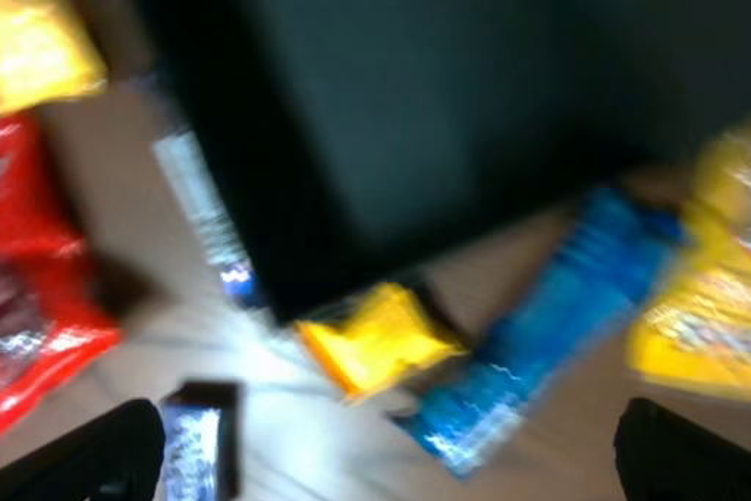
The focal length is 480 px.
> Which way should the gripper move sideways to get away from the long blue packet located at 594,284, left or right?
Left
> If the robot picked up the small yellow packet located at 385,345, would it need to carry it left or right to reach the long blue packet located at 594,284?
Right
